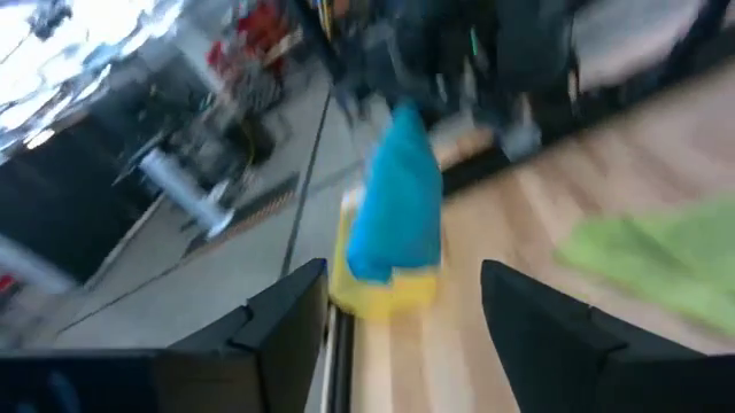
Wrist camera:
- Robot, how far are your fingertips from the yellow basket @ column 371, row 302?
1: 8.2 centimetres 2: 17.5 centimetres 3: 3.8 centimetres 4: 37.4 centimetres
- 4
